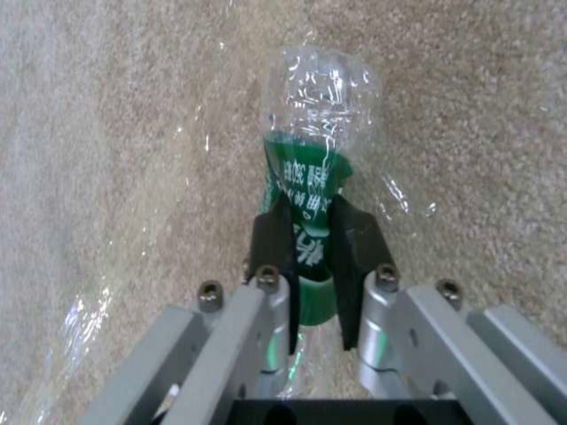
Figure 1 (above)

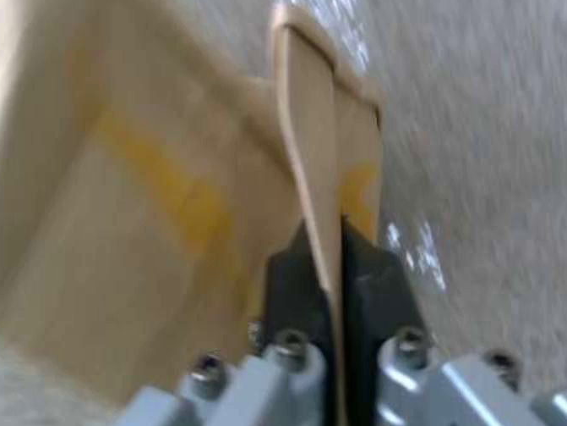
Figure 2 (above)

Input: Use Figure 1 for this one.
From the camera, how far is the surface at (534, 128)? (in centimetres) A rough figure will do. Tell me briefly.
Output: Roughly 12 centimetres.
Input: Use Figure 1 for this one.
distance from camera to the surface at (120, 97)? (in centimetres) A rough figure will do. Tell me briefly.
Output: About 27 centimetres from the camera.
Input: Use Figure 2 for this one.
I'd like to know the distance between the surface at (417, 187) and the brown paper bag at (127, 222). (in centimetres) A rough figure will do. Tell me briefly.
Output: Around 12 centimetres, point to point.
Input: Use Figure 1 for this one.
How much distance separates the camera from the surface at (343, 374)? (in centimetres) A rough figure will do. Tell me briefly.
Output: Somewhere near 16 centimetres.
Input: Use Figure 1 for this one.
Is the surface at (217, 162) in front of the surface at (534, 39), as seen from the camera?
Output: no
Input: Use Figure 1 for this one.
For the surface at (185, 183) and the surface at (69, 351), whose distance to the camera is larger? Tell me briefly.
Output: the surface at (69, 351)
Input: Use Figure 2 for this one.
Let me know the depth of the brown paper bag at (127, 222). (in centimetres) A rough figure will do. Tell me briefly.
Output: About 13 centimetres.
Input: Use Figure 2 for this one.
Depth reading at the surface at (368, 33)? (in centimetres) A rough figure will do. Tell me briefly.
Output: That's 19 centimetres.
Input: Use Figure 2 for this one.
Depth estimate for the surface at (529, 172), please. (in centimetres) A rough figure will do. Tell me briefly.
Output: Maybe 17 centimetres.
